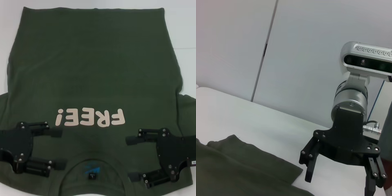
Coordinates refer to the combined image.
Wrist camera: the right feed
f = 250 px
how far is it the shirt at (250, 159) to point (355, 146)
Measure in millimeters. Roughly 233 mm in a straight line.
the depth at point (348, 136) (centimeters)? I'd estimate 37.3 cm.
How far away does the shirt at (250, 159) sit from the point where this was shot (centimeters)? 50.4 cm.
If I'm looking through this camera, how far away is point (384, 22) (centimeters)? It's 74.2 cm away.
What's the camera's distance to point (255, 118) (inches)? Its depth is about 28.2 in.
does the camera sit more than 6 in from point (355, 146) Yes
